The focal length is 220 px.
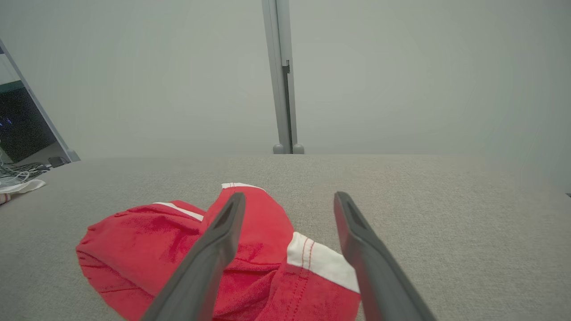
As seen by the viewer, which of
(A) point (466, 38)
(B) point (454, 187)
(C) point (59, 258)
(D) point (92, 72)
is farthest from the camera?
(D) point (92, 72)

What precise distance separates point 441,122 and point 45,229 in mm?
917

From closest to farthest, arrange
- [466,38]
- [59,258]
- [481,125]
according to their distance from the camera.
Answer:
1. [59,258]
2. [466,38]
3. [481,125]

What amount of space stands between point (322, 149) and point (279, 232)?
595mm

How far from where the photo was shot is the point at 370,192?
0.32 metres

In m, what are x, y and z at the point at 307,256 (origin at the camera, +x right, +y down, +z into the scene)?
(0.015, 0.052, 0.149)

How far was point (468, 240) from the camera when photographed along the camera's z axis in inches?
9.20

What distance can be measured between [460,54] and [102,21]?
3.369 ft

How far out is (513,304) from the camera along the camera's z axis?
0.577ft

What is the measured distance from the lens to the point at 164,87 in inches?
29.20

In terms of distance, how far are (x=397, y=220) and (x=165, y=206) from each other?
0.883 ft

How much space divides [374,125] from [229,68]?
0.48 meters

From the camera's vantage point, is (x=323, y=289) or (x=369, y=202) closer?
(x=323, y=289)

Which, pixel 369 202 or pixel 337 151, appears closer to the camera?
pixel 369 202

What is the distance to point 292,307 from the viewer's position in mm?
144

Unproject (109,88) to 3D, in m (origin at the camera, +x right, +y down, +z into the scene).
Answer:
(-0.627, -0.327, 0.775)

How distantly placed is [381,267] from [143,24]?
0.87 metres

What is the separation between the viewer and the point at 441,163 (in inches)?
14.96

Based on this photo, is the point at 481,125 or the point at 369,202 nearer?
the point at 369,202

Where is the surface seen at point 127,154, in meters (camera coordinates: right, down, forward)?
(-0.672, -0.103, 0.936)

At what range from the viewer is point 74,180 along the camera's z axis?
44.0cm

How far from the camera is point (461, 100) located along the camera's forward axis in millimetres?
601

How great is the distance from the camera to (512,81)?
0.55 meters
